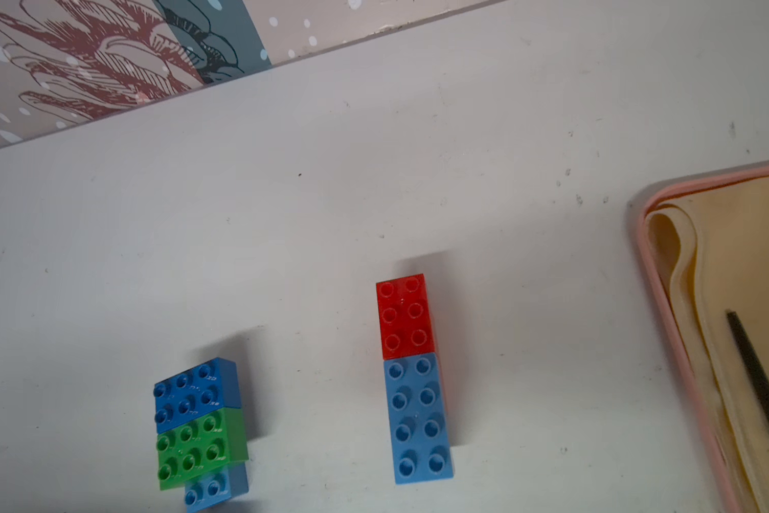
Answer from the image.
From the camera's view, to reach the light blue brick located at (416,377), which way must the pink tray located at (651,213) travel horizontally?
Left
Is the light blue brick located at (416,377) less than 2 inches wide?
Yes
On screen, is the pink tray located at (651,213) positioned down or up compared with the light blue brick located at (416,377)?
Up
